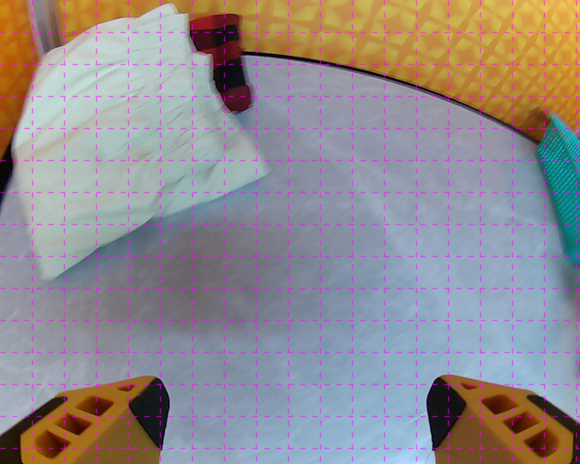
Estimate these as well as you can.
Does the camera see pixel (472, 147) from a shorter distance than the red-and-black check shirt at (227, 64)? no
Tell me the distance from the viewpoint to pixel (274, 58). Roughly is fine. Around 39 centimetres.
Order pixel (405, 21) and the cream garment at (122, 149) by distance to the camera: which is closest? The cream garment at (122, 149) is in front.
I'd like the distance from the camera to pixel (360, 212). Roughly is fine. The camera is 30 centimetres from pixel (360, 212).
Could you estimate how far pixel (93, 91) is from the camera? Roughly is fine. Pixel (93, 91) sits about 21 centimetres away.
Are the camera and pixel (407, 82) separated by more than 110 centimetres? no
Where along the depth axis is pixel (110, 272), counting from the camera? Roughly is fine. It's about 23 centimetres away.
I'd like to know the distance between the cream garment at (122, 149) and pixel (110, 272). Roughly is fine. Looks like 11 centimetres.
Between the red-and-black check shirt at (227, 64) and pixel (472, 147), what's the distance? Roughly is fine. I get 38 centimetres.
